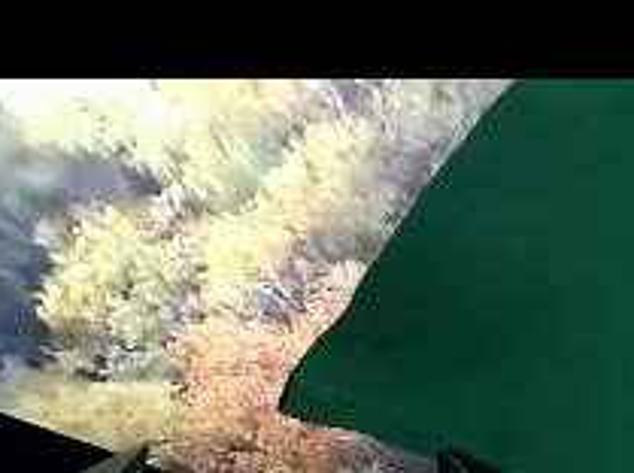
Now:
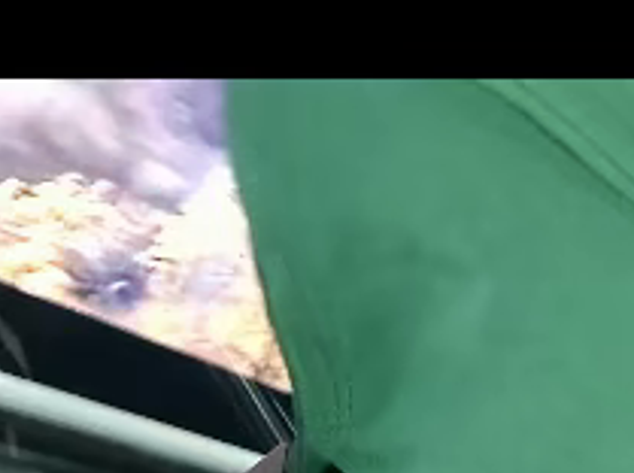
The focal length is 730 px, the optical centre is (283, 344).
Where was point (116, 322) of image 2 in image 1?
out of view
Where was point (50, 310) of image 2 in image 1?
out of view
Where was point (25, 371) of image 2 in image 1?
out of view
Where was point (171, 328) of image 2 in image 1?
out of view
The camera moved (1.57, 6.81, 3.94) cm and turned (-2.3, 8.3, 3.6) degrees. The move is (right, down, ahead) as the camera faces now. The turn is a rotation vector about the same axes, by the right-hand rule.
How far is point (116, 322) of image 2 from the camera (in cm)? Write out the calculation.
In image 1: out of view, so can't triangulate
Depth by eye ≈ 27.7 cm
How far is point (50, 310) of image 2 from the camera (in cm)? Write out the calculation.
In image 1: out of view, so can't triangulate
Depth by eye ≈ 26.5 cm
